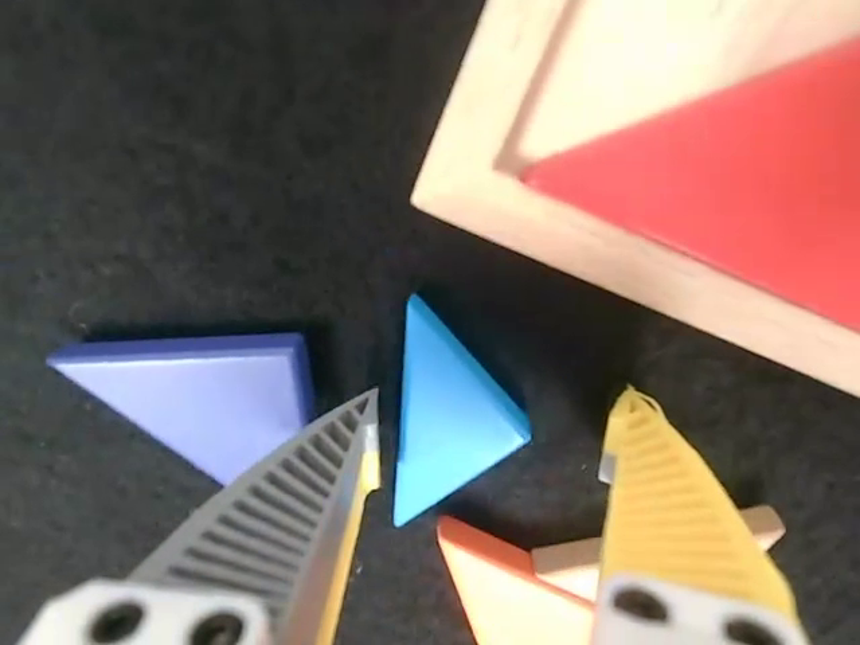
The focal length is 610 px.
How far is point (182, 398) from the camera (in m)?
0.12
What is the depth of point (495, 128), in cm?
9.5
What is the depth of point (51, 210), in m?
0.11
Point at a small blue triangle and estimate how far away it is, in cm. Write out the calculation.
Location: (452, 402)
Opposite edges: (399, 410), (529, 418)
Apparent size = sqrt((529 - 399)^2 + (418 - 410)^2) = 130 px
Physical size: about 2.6 cm
Distance = focal length * physical size / apparent size = 610 * 2.6 / 130 = 12.2 cm
